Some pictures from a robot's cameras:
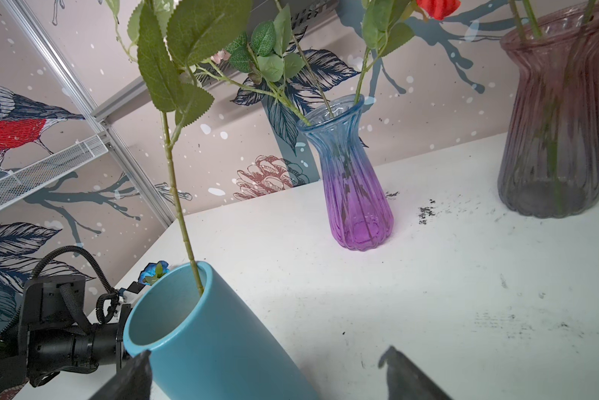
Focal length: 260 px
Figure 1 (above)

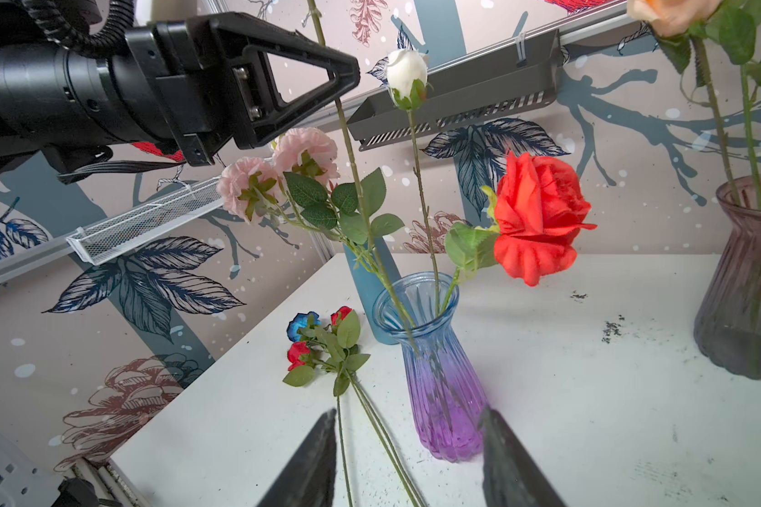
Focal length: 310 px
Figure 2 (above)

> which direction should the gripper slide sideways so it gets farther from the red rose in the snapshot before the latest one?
left
